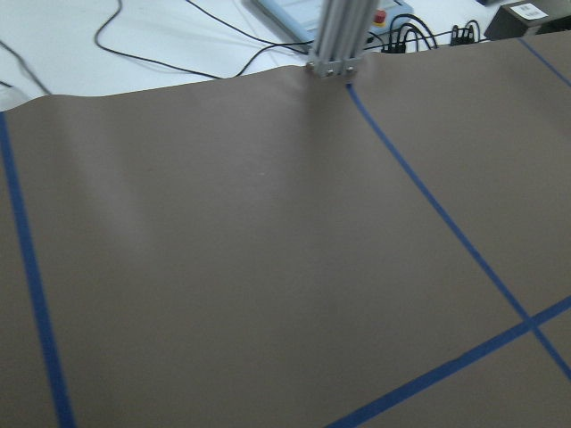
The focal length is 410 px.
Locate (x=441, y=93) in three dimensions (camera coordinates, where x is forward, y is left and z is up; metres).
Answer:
(0.587, -0.221, 0.174)

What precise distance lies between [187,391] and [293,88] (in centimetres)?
37.8

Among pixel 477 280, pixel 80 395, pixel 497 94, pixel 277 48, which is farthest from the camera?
pixel 277 48

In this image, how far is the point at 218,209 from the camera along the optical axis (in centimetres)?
40.6

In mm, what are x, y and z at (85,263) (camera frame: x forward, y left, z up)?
(351, 170, -40)

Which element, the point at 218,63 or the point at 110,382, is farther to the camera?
the point at 218,63

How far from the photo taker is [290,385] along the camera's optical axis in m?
0.326

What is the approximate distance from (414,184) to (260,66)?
0.358 metres

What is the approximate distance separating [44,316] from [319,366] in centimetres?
22.1

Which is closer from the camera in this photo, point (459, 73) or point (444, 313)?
point (444, 313)

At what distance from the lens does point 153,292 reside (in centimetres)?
34.7

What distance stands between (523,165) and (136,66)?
56.3 cm

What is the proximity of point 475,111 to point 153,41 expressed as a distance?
0.509 m

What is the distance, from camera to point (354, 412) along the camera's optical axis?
0.324 meters

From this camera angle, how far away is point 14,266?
33.8 centimetres

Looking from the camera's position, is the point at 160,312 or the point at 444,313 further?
the point at 444,313

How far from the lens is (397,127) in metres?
0.526

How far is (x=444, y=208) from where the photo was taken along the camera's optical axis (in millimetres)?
465

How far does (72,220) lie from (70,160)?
0.234 ft

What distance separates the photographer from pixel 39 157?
40.1 centimetres

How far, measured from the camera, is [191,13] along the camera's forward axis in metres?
0.732

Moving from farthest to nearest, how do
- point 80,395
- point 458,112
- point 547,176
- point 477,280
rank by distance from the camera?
1. point 458,112
2. point 547,176
3. point 477,280
4. point 80,395

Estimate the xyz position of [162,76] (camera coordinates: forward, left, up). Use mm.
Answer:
(621, 184, 209)
